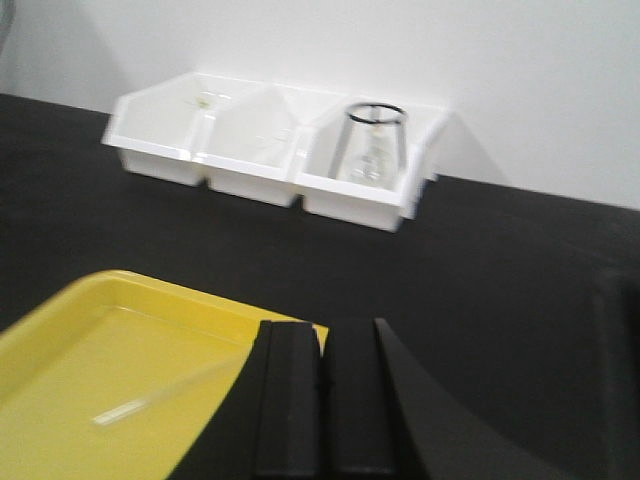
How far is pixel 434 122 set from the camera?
691 millimetres

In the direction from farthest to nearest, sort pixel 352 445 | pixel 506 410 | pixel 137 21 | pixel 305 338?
pixel 137 21, pixel 506 410, pixel 305 338, pixel 352 445

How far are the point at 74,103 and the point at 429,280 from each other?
0.873m

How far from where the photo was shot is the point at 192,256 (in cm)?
59.0

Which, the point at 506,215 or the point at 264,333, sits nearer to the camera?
the point at 264,333

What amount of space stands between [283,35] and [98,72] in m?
0.425

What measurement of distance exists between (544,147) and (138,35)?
2.371ft

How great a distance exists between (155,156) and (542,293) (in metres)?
0.546

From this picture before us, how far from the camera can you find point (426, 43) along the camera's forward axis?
721mm

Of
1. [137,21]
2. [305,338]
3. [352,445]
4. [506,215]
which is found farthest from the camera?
[137,21]

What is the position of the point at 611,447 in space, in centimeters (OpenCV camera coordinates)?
(21.9, 16.9, 37.4)

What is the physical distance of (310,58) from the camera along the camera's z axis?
802 millimetres

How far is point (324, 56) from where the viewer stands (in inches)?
31.14

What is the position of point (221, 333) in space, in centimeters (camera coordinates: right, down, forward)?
(-9.1, 10.4, 46.5)

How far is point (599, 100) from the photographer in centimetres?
66.6

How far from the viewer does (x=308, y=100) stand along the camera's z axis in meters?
0.828

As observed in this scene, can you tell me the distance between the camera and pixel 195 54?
2.908 feet

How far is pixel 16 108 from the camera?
1057 mm

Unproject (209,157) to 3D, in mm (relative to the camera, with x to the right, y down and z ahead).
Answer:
(-153, -91, 693)

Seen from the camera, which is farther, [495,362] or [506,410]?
[495,362]

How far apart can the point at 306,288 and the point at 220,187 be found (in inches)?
10.36

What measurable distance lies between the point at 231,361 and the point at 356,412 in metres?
0.377

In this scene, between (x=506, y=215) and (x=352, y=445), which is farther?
(x=506, y=215)
